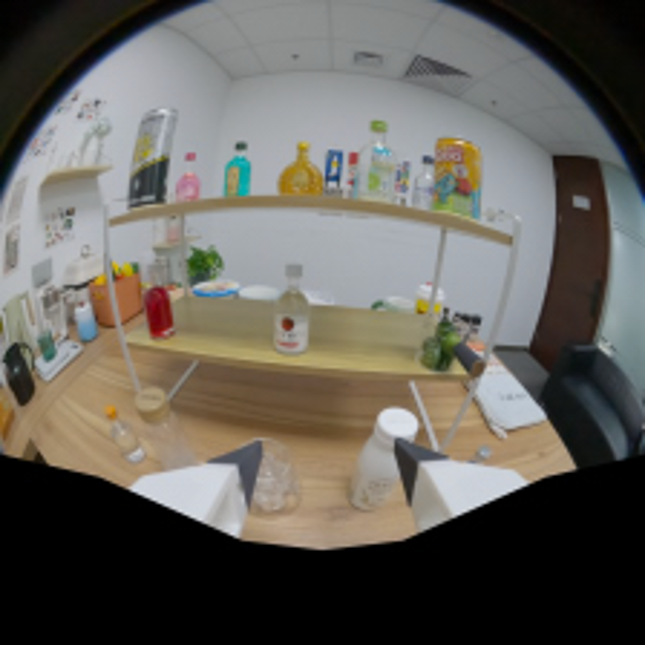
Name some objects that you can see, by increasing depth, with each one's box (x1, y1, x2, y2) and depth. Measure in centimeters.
1. yellow drink can: [432, 138, 481, 219], 18.3 cm
2. small clear bottle: [357, 121, 397, 204], 19.9 cm
3. small clear bottle: [135, 389, 196, 469], 20.8 cm
4. white plastic bottle: [351, 406, 418, 510], 20.9 cm
5. clear glass cup: [251, 438, 299, 515], 22.1 cm
6. small clear bottle: [104, 406, 144, 464], 22.8 cm
7. small clear bottle: [274, 265, 311, 354], 26.1 cm
8. red liquid bottle: [144, 285, 176, 340], 26.6 cm
9. dark green bottle: [435, 308, 455, 340], 26.8 cm
10. small clear bottle: [412, 155, 435, 210], 28.6 cm
11. teal liquid bottle: [225, 141, 251, 196], 29.7 cm
12. yellow liquor bottle: [276, 141, 322, 196], 30.1 cm
13. small clear bottle: [176, 153, 202, 202], 30.4 cm
14. two-tier shelf rack: [104, 196, 521, 449], 31.9 cm
15. small clear bottle: [167, 216, 181, 242], 125.4 cm

